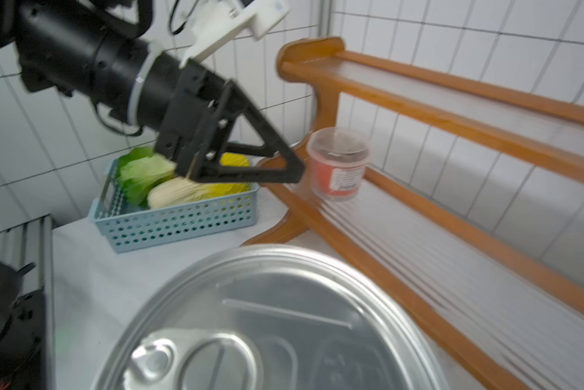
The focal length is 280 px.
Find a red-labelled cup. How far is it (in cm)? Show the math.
Position in the image: (337, 148)
Edges: (338, 127), (338, 199)
Span in pixels = 199 - 127 = 72 px
Real span: about 8.9 cm
Distance = focal length * real span / span in pixels = 280 * 8.9 / 72 = 34.6 cm
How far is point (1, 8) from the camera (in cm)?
16.3
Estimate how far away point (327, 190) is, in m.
0.360
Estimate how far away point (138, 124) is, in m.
0.213
